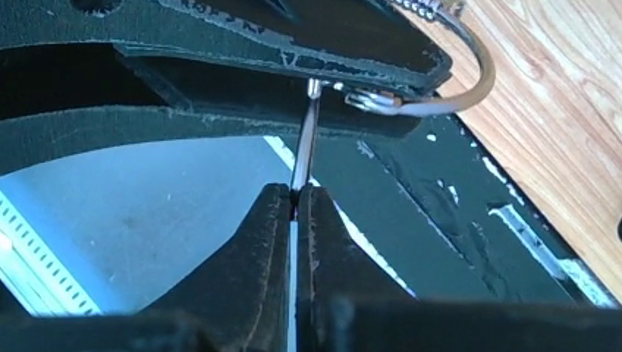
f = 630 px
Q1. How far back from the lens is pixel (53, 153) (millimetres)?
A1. 152 millimeters

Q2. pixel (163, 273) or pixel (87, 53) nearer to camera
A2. pixel (87, 53)

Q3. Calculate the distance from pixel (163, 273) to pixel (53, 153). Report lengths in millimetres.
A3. 482 millimeters

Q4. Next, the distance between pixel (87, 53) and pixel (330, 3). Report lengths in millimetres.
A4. 60 millimeters

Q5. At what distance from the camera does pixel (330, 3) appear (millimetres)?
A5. 147 millimeters

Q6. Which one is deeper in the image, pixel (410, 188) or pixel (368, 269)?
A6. pixel (410, 188)

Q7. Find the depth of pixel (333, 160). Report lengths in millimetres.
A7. 459 millimeters

